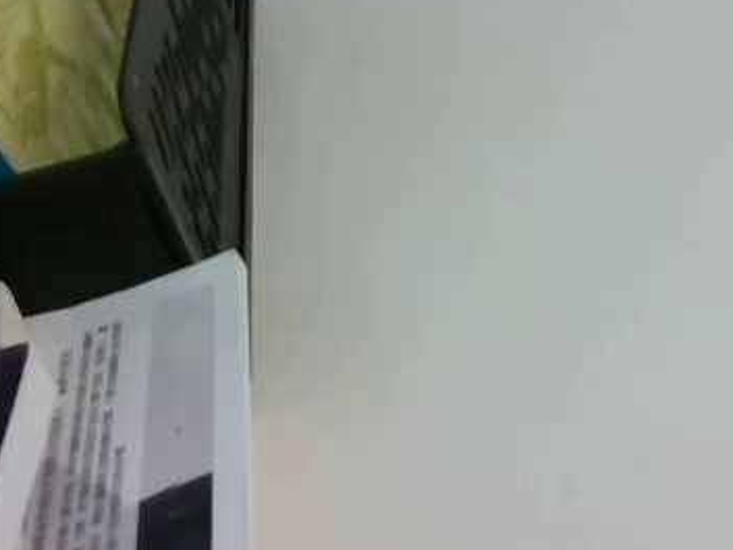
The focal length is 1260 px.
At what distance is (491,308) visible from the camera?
1.232 feet

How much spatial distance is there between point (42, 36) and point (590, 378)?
20.8 cm

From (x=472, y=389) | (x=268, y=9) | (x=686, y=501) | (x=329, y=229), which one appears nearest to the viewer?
(x=686, y=501)

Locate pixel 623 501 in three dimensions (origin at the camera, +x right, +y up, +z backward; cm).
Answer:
(6.3, -5.6, -31.0)

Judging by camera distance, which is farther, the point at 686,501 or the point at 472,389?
the point at 472,389

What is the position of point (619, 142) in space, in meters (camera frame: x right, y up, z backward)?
(0.084, 0.044, -0.418)

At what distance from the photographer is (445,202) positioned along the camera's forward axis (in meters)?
0.421

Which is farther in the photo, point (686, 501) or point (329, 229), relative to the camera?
point (329, 229)

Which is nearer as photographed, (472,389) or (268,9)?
(472,389)

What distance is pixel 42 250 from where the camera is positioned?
0.344m

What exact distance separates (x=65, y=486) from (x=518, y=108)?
0.221 m

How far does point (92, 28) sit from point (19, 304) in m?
0.126

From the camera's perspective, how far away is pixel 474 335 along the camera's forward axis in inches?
14.51

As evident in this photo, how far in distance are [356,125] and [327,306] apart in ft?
0.323

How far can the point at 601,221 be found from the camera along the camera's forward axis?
39.1 centimetres

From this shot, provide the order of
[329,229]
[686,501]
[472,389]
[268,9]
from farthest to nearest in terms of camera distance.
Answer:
[268,9]
[329,229]
[472,389]
[686,501]

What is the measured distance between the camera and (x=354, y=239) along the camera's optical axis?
419 millimetres

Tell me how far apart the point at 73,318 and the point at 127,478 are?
6.9 centimetres

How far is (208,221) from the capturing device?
384mm

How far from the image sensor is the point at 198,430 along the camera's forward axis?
306 mm

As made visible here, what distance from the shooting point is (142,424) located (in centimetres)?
31.3

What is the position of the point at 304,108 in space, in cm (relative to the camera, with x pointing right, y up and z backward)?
(-2.4, 6.4, -48.9)

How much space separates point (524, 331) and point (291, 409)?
0.235 ft
